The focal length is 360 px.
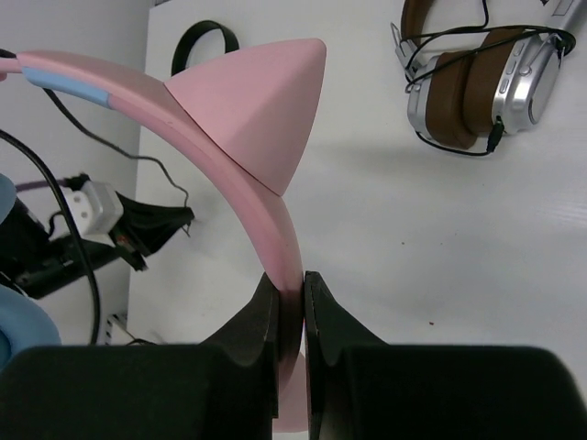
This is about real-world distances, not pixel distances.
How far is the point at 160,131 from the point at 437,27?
0.346 m

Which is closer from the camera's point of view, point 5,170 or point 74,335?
point 5,170

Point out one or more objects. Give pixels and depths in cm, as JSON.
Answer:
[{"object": "pink headband", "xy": [233, 159], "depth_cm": 10.3}, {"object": "cat ear", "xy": [265, 101], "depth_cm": 10.4}]

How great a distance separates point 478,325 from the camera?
329 millimetres

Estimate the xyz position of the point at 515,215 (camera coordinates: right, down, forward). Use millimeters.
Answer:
(186, -7, 308)

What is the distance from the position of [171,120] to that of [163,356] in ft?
0.254

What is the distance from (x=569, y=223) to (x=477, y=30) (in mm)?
180

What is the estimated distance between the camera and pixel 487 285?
1.060ft

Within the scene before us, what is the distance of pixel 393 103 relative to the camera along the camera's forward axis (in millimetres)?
382

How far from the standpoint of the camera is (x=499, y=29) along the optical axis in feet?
0.856

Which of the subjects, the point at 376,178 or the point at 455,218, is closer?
the point at 455,218

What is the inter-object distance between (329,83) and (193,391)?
443 mm

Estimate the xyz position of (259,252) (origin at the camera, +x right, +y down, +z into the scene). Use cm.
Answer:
(-1.3, 0.9, 11.4)

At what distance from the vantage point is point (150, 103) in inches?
3.75

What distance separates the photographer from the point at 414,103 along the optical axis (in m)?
0.298

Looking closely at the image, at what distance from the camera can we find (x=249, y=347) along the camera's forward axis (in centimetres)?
7.2

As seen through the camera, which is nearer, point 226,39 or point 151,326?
point 226,39

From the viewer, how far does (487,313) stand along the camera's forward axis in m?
0.324
